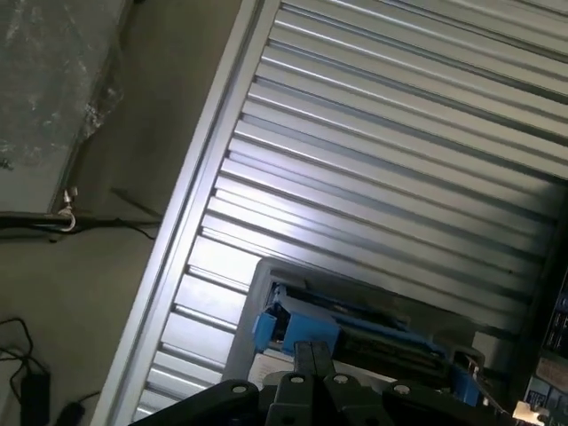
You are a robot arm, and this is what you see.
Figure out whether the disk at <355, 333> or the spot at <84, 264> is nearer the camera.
disk at <355, 333>
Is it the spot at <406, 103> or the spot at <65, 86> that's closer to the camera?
spot at <406, 103>
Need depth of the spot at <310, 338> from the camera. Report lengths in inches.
6.9
